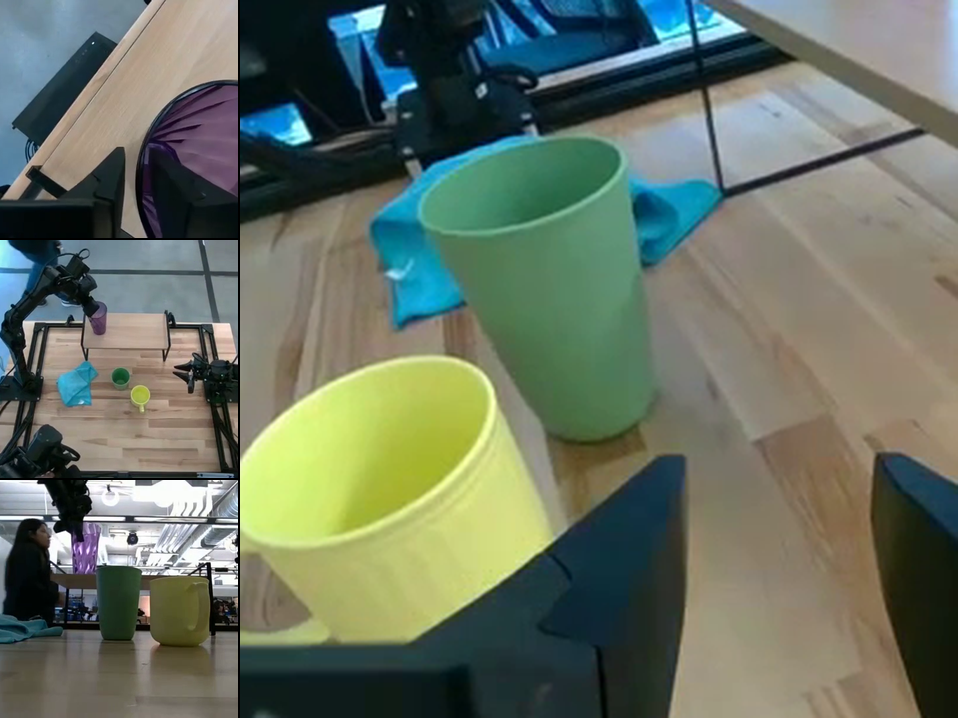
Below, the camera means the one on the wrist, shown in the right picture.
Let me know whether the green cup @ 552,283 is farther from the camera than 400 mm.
no
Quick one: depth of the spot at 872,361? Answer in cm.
36.2 cm
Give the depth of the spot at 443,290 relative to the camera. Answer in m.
0.519 m
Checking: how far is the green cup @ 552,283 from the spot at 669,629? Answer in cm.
22.7 cm
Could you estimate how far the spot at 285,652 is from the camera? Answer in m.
0.038 m
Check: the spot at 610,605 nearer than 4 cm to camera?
no
